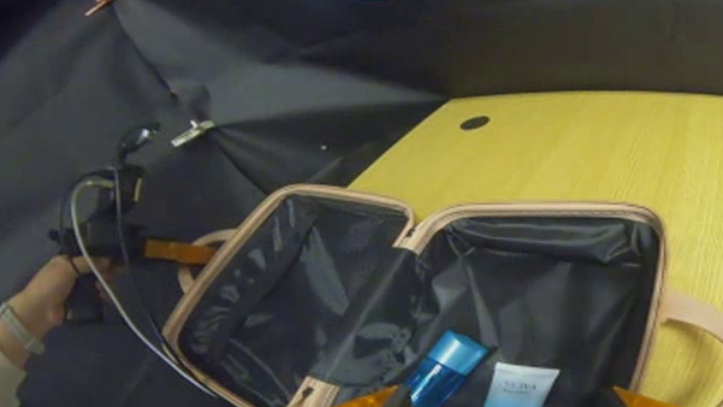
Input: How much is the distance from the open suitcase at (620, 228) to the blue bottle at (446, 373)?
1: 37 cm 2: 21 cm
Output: 2
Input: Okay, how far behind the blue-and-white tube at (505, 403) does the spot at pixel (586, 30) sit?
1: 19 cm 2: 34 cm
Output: 1
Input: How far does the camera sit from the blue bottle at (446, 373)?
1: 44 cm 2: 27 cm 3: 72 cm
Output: 2
